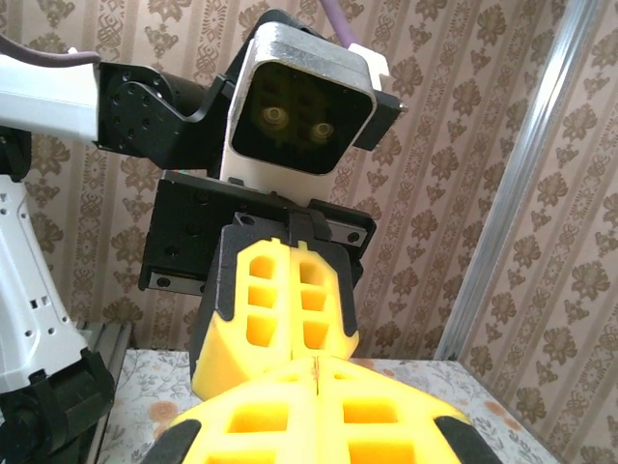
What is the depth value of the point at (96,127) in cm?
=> approx. 25.1 centimeters
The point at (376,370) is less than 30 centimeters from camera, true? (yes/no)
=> no
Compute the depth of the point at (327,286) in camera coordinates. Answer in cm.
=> approx. 13.9 centimeters
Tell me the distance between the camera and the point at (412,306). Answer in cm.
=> approx. 87.8 centimeters
